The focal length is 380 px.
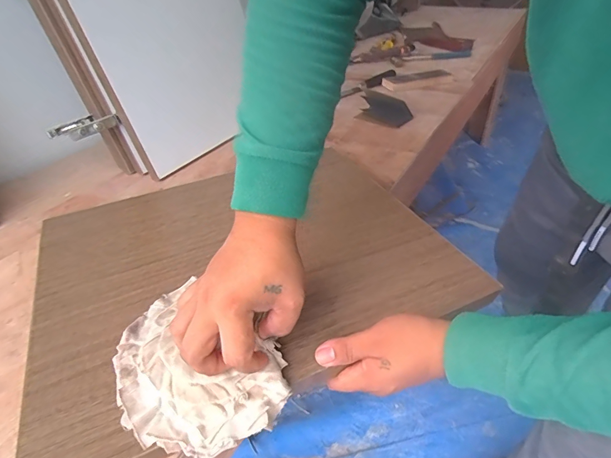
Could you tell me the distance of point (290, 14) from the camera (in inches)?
12.05

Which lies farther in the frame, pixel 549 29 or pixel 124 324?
pixel 124 324

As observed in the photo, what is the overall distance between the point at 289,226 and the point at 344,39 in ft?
0.55

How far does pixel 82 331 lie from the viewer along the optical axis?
0.40 metres

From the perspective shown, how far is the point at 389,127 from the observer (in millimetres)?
806

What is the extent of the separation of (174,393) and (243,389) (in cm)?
6.0

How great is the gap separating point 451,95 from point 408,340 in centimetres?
80.1

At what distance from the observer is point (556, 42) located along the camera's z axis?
0.766ft

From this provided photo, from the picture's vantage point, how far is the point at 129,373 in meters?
0.35

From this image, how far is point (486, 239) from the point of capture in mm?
1464

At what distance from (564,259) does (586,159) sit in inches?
10.77

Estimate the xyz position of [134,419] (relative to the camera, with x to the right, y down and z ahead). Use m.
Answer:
(-0.141, 0.158, 0.316)

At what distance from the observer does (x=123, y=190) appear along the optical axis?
2.143 ft

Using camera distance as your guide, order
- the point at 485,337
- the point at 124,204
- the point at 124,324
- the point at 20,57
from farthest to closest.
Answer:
1. the point at 20,57
2. the point at 124,204
3. the point at 124,324
4. the point at 485,337

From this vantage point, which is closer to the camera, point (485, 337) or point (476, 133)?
point (485, 337)

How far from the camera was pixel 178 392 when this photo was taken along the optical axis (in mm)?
329

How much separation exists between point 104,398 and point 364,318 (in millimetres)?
249

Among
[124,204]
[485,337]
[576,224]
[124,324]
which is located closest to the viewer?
[485,337]

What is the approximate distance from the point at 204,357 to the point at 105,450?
4.11 inches

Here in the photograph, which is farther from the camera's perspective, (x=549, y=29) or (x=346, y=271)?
(x=346, y=271)

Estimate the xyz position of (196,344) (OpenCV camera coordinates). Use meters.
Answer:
(-0.086, 0.092, 0.304)

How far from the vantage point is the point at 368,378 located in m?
0.34

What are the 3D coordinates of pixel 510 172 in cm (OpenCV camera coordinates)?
(94.4, -26.0, 175.3)
